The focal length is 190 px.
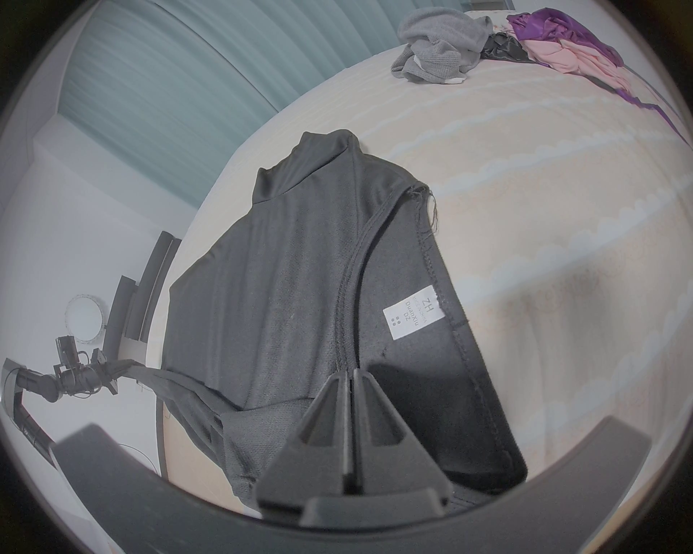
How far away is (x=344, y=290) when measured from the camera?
0.12m

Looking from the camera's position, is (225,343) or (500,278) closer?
(500,278)

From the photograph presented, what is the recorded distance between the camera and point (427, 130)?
15.2 centimetres

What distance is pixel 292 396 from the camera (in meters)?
0.11

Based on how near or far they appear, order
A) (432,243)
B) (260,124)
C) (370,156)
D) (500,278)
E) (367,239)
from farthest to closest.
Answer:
(260,124) → (370,156) → (367,239) → (432,243) → (500,278)

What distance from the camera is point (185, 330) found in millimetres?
261

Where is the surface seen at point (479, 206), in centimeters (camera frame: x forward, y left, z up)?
(10.3, -8.8, 4.7)

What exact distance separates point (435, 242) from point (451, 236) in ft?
0.04

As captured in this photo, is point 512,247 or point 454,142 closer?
point 512,247

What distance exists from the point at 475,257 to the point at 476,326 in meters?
0.04

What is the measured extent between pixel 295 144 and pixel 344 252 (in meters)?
0.34

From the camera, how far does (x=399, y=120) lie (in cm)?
18.3

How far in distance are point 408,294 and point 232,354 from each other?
180 mm

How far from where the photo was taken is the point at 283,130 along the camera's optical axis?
467 millimetres

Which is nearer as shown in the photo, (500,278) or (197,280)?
(500,278)

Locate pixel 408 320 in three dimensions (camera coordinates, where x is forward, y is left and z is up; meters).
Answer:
(0.101, -0.035, -0.025)

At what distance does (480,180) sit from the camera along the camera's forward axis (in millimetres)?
107

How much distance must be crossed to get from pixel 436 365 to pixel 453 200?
0.350ft

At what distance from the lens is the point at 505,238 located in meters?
0.09

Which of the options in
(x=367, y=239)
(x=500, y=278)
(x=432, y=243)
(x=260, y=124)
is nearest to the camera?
(x=500, y=278)

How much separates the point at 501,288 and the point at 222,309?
0.27m

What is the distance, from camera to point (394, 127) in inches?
7.10

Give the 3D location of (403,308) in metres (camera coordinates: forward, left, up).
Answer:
(0.105, -0.033, -0.018)
